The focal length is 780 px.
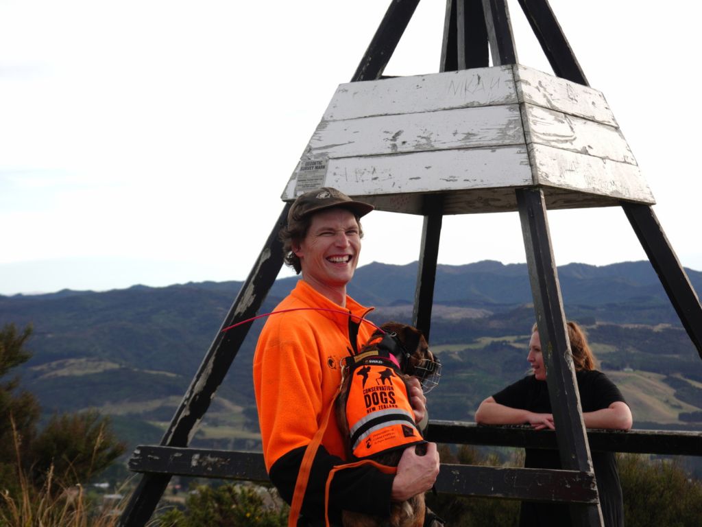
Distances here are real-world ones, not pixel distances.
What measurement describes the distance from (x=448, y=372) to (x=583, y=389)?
75.4m

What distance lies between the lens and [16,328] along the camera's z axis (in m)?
10.5

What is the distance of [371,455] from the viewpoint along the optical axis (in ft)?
7.35

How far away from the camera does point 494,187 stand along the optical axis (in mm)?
3961

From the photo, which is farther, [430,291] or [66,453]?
[66,453]

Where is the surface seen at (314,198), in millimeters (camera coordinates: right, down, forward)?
(-124, -218, 2613)

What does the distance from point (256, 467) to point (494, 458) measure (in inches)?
224

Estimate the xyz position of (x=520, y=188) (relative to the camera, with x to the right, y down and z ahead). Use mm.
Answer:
(877, -388, 4008)

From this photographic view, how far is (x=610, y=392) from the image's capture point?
426 cm

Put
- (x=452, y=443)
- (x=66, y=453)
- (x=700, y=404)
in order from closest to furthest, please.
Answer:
(x=452, y=443) < (x=66, y=453) < (x=700, y=404)

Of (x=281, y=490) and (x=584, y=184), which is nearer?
(x=281, y=490)

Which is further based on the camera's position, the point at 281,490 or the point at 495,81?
the point at 495,81

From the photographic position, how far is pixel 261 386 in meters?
2.37

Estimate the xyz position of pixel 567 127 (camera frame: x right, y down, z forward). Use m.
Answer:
(1.19, -0.74, 4.27)

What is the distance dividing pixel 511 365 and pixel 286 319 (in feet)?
261

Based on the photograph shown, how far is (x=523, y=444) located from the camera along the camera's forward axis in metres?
4.74

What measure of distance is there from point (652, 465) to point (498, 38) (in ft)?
18.6

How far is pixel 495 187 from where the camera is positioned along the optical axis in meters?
3.96

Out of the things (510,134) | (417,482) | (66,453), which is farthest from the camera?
(66,453)

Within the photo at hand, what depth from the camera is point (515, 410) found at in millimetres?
4648

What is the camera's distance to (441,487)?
11.0ft

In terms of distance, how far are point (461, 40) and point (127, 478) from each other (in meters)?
3.96

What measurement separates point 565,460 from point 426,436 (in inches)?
68.0
